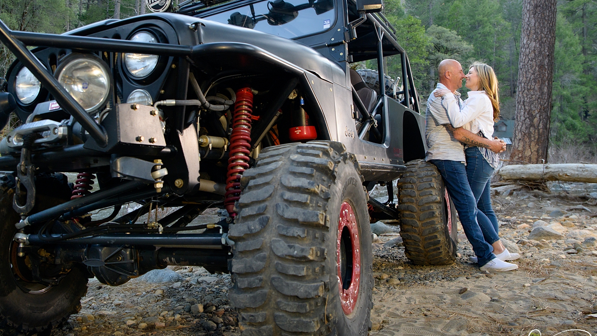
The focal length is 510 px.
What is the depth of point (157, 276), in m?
4.719
